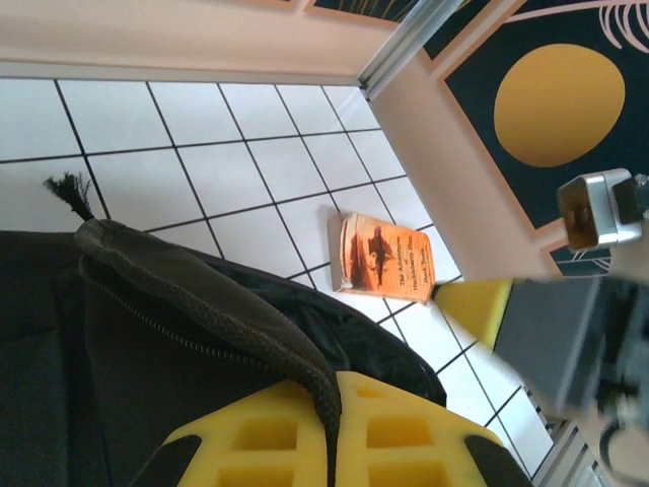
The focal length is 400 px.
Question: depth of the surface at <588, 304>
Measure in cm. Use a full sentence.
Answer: From where the picture was taken, the surface at <588, 304> is about 17.2cm away.

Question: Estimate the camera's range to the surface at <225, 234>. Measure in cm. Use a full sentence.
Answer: In this image, the depth of the surface at <225, 234> is roughly 47.5cm.

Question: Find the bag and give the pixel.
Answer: <304, 370>

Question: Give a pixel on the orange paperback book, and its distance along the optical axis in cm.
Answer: <383, 256>, 56.8cm

